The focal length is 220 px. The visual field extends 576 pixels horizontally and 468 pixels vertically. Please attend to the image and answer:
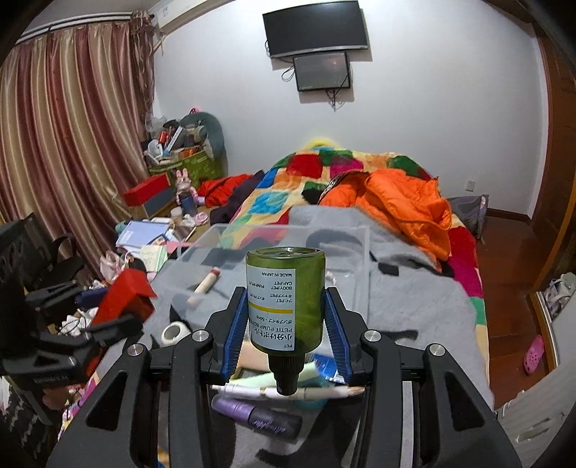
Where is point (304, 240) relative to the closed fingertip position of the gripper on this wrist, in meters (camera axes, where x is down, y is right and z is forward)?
(-0.034, 0.029, 0.200)

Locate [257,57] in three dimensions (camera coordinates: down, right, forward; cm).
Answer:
(-144.7, -21.2, 132.3)

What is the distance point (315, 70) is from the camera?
1.23 metres

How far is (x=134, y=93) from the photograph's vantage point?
139.1 cm

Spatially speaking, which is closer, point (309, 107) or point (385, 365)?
point (385, 365)

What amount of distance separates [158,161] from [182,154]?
32.8cm

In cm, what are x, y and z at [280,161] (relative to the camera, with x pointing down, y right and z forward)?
(-34.5, -1.3, 95.8)

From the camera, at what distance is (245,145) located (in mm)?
1852

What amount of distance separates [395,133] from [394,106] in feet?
0.69

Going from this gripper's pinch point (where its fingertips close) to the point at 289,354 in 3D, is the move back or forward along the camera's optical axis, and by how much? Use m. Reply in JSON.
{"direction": "back", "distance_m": 0.030}

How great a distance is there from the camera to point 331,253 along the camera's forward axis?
1.076ft

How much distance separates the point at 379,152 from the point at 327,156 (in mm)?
901

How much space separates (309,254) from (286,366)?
65 mm

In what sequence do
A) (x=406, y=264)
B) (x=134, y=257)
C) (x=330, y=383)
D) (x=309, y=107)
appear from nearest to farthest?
(x=330, y=383) < (x=406, y=264) < (x=134, y=257) < (x=309, y=107)

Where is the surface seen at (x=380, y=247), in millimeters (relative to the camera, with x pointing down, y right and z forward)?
(19, 208, 446)

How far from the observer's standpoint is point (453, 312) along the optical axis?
224 mm

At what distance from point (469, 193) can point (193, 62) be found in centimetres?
272.8

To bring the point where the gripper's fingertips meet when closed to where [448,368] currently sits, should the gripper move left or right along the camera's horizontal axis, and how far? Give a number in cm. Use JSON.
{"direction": "right", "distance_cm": 5.5}

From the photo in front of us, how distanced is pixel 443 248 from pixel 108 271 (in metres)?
1.18

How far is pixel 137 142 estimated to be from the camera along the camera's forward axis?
161.4 cm

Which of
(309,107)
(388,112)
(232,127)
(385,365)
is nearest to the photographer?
(385,365)

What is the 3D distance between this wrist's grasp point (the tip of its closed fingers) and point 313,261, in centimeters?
4.1

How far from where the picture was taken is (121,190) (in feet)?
4.99

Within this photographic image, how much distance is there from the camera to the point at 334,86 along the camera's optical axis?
127.4cm

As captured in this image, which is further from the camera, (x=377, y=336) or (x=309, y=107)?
(x=309, y=107)

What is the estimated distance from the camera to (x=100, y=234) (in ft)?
4.60
